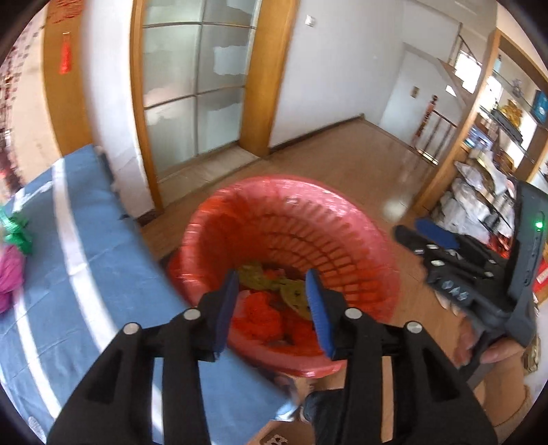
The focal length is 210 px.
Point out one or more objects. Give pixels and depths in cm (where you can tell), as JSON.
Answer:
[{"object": "blue striped cloth", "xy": [69, 240]}, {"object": "orange-red bag", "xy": [260, 315], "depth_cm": 37.5}, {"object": "green paw-print bag", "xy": [291, 291], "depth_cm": 41.4}, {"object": "red bag", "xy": [360, 240], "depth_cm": 31.9}]

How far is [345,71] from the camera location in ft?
5.802

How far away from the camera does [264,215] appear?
363 millimetres

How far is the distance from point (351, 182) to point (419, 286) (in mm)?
1036

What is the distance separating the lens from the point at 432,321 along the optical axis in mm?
936

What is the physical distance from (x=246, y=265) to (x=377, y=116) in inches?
191.65

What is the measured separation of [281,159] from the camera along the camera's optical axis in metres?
1.753

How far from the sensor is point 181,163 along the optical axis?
1.404 m

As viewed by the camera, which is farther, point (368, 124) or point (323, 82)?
point (368, 124)

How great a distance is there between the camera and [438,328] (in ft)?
2.957

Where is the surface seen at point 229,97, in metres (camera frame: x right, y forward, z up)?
(-0.325, 1.347, 0.944)

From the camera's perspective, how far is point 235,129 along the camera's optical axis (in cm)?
163.2

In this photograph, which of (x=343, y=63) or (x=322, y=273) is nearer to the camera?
(x=322, y=273)

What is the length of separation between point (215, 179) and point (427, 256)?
1.450 m

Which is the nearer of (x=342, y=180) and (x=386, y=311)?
(x=386, y=311)

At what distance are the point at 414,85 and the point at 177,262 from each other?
5.500 meters

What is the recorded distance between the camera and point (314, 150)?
1985 millimetres

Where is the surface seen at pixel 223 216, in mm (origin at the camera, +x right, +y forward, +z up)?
(-66, 277, 10)
